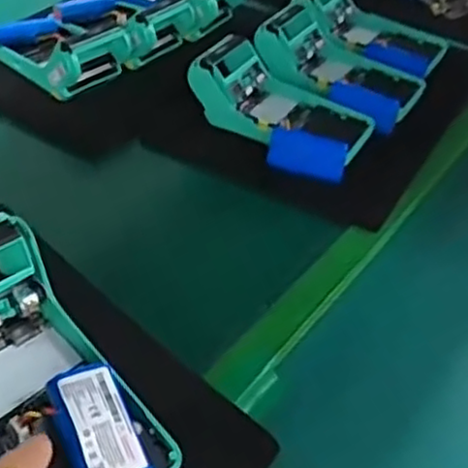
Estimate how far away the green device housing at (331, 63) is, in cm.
70.4
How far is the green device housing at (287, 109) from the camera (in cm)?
64.3
